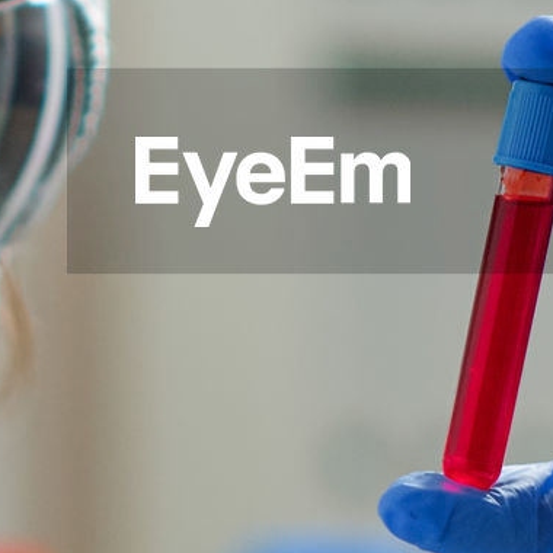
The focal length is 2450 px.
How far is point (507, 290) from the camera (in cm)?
47.2
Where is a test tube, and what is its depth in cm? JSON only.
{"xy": [510, 277], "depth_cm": 47.1}
